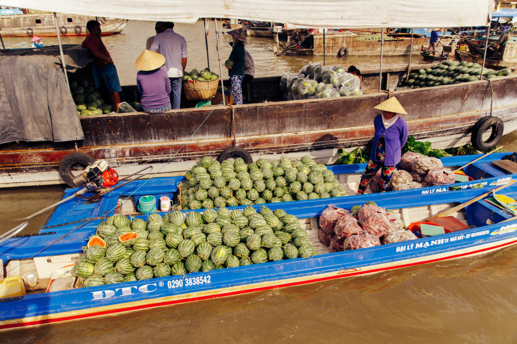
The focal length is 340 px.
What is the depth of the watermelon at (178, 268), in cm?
392.2
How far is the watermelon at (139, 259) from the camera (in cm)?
388.3
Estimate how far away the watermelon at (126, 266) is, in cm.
386.3
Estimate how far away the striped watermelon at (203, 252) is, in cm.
403.1
